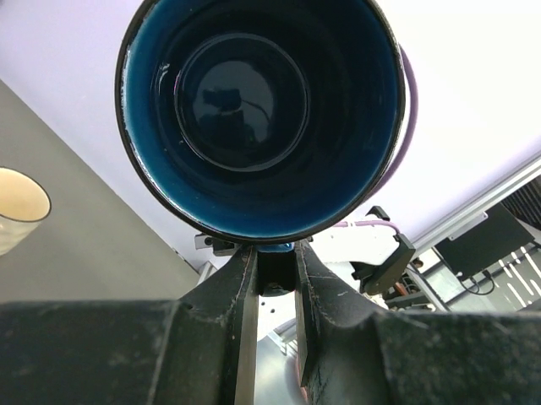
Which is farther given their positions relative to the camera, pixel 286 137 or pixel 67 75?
pixel 67 75

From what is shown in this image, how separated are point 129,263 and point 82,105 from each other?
0.39m

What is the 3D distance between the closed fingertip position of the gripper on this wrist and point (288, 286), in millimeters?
21

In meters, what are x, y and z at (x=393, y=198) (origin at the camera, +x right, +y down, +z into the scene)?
(0.283, -0.010, 0.787)

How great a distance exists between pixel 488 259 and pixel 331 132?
0.94m

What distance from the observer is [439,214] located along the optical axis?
798 millimetres

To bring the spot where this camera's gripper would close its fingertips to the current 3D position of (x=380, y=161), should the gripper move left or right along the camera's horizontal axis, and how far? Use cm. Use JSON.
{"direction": "right", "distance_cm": 3.6}

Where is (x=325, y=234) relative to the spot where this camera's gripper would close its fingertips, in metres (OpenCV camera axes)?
(0.062, 0.019, 0.260)

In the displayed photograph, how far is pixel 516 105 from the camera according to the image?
0.71 m

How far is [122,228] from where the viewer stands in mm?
675

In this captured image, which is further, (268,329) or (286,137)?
(268,329)

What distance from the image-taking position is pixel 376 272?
49.2 centimetres

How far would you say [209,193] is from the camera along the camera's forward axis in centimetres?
13.9

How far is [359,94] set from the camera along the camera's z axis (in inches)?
5.06

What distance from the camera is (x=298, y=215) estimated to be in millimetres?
130

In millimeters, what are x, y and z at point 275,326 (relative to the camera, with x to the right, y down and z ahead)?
(2, 193, 517)

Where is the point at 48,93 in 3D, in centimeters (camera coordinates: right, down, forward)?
(-50.4, -24.5, 72.7)

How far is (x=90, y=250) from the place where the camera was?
56.7 cm

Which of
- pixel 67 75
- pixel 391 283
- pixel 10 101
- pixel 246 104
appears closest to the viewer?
pixel 246 104

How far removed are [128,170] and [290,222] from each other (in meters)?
0.74

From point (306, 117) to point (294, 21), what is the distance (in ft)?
0.14

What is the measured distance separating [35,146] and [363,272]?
63.8cm

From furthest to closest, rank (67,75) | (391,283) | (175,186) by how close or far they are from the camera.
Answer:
(67,75) → (391,283) → (175,186)

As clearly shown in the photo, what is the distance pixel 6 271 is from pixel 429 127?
2.640 feet

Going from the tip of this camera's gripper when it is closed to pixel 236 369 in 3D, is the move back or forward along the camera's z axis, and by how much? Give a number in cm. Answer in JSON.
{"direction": "back", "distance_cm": 8.8}

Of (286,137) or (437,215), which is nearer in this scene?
(286,137)

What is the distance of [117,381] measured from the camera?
1.15 inches
